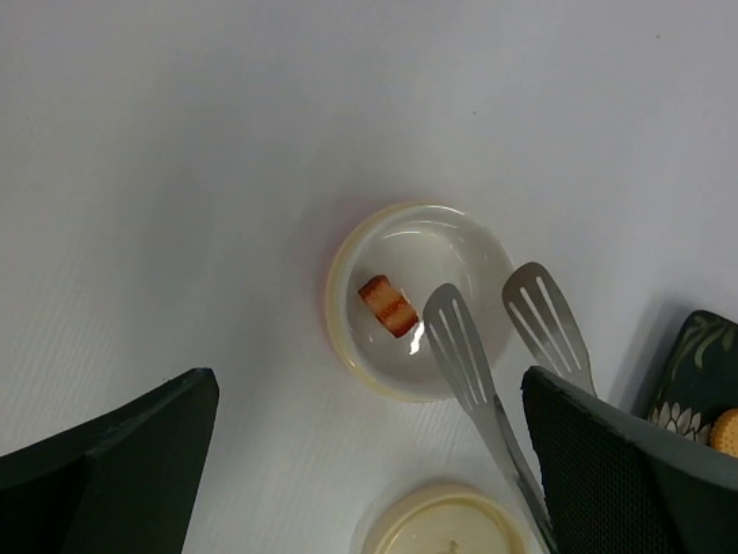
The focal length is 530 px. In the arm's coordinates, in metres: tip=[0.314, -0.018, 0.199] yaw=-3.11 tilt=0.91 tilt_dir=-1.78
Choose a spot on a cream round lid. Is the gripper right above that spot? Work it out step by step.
Cream round lid: at (446, 551)
Spot straight below the gripper: (283, 344)
Error right in the picture ≈ 0.108 m
Error up in the picture ≈ -0.143 m
Picture right, in the arm's axes = (cos(yaw), sin(yaw)) = (cos(-3.11), sin(-3.11)) = (-1.000, -0.032)
Picture up, in the arm's axes = (-sin(yaw), cos(yaw)) = (0.032, -1.000)
Move = error right × picture right + error up × picture up = 0.108 × (-1.000, -0.032) + (-0.143) × (0.032, -1.000) = (-0.113, 0.140) m
Target = tip + move = (0.314, -0.018) + (-0.113, 0.140) = (0.201, 0.122) m
Distance to move = √((-0.113)² + 0.140²) = 0.180 m
Lined up (within 0.02 m)? 0.180 ≥ 0.02, so no
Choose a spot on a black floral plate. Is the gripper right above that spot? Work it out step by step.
Black floral plate: at (723, 366)
Spot straight below the gripper: (283, 344)
Error right in the picture ≈ 0.332 m
Error up in the picture ≈ -0.025 m
Picture right, in the arm's axes = (cos(yaw), sin(yaw)) = (cos(-3.11), sin(-3.11)) = (-1.000, -0.032)
Picture up, in the arm's axes = (-sin(yaw), cos(yaw)) = (0.032, -1.000)
Move = error right × picture right + error up × picture up = 0.332 × (-1.000, -0.032) + (-0.025) × (0.032, -1.000) = (-0.333, 0.014) m
Target = tip + move = (0.314, -0.018) + (-0.333, 0.014) = (-0.019, -0.004) m
Distance to move = √((-0.333)² + 0.014²) = 0.333 m
Lined up (within 0.02 m)? 0.333 ≥ 0.02, so no
